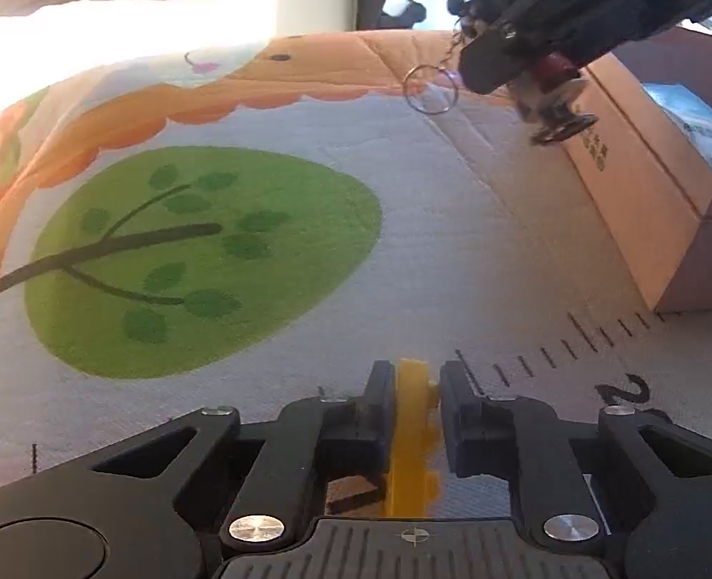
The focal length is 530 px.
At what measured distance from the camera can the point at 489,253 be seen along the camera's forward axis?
0.222m

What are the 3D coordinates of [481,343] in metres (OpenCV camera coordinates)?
(0.045, 0.020, 0.189)

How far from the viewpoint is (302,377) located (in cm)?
17.7

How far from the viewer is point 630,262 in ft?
0.703

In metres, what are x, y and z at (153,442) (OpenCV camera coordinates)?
(-0.036, 0.027, 0.086)

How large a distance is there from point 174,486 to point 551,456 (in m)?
0.058

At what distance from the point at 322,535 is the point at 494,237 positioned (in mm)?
186

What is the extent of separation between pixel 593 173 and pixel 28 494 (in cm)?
26.3

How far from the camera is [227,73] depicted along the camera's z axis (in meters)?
0.332

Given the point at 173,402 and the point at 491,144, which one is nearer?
the point at 173,402

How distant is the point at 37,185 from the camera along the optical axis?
25.6 centimetres

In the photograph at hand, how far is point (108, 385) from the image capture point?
16.9cm

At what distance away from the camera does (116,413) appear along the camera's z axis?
0.162 m

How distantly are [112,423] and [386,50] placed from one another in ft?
1.039

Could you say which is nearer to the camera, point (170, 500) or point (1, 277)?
point (170, 500)

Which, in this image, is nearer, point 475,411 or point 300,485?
point 300,485

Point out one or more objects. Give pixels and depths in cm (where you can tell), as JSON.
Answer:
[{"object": "metal key ring", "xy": [431, 88]}, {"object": "cardboard box", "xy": [648, 195], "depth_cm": 19.6}, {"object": "printed play mat", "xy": [284, 116], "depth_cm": 29.0}]

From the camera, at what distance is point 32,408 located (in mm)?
160
